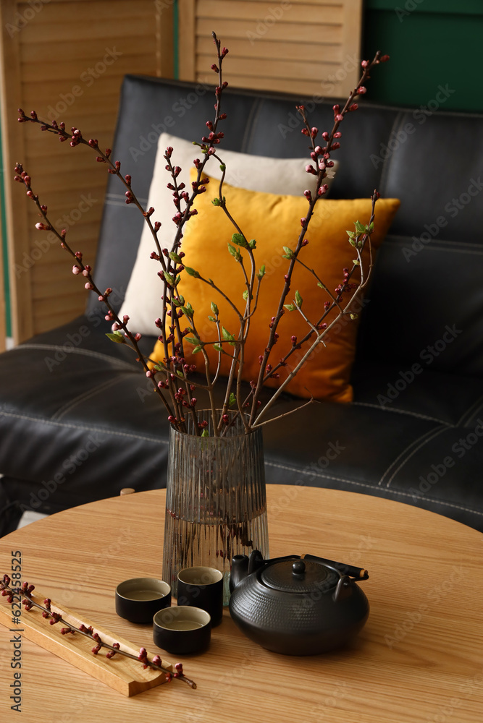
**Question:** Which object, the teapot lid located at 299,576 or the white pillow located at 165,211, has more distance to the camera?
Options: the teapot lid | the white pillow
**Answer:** the white pillow

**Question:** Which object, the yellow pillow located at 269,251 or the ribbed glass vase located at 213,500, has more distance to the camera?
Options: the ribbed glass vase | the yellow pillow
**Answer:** the yellow pillow

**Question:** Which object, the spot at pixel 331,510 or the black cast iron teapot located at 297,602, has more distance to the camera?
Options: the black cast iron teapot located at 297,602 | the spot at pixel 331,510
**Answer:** the spot at pixel 331,510

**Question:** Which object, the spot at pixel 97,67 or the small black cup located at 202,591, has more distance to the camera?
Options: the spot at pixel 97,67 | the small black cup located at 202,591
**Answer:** the spot at pixel 97,67

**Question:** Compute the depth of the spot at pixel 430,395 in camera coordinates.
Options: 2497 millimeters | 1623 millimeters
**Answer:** 2497 millimeters

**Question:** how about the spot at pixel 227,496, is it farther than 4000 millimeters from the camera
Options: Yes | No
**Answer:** No

